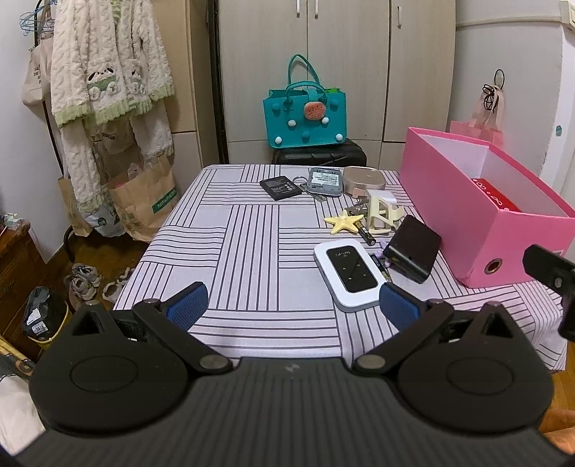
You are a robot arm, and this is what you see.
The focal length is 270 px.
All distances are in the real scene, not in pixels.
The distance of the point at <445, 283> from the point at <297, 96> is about 83.3 cm.
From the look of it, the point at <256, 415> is 4.4 cm from the camera.
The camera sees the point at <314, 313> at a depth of 25.8 cm.
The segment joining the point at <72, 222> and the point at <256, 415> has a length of 163.0 cm.
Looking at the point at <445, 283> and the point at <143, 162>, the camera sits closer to the point at <445, 283>.
